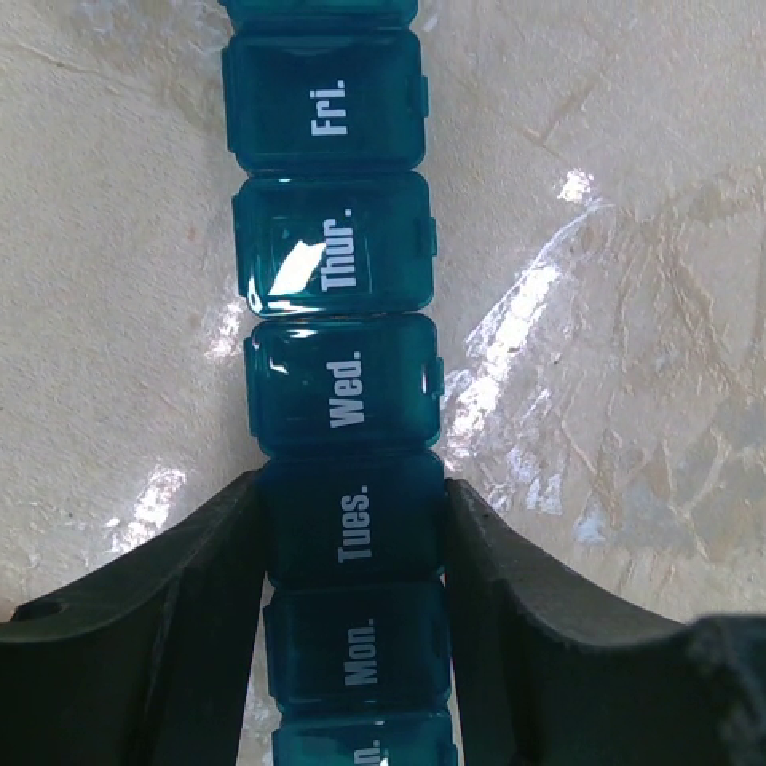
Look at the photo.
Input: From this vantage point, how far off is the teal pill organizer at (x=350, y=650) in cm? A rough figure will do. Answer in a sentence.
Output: From the lens, the teal pill organizer at (x=350, y=650) is about 13 centimetres away.
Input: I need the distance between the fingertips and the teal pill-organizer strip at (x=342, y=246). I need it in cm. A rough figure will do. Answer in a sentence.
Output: The straight-line distance between the gripper tips and the teal pill-organizer strip at (x=342, y=246) is 6 centimetres.
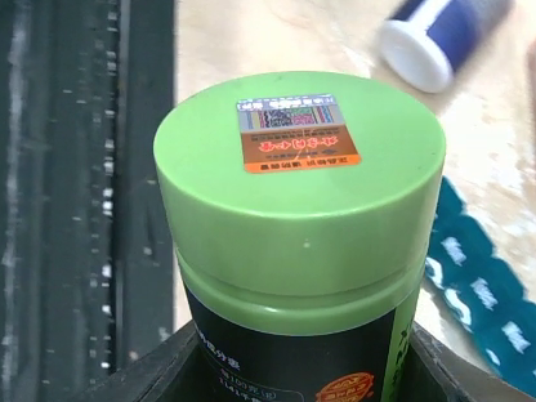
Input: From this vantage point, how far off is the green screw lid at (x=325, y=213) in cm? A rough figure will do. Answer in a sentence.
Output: From the lens, the green screw lid at (x=325, y=213) is about 7 centimetres away.
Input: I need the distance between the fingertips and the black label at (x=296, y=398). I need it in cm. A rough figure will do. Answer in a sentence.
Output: The straight-line distance between the gripper tips and the black label at (x=296, y=398) is 5 centimetres.
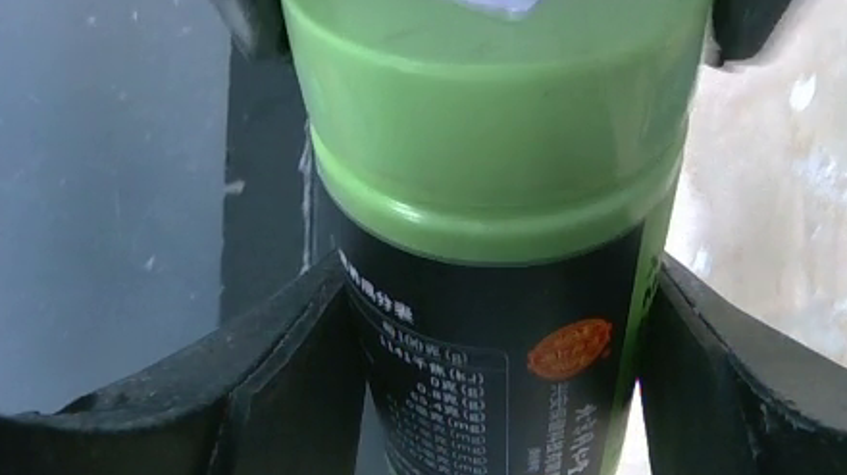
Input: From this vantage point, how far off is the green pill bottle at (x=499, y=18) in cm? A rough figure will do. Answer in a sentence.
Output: From the lens, the green pill bottle at (x=499, y=18) is about 8 centimetres away.
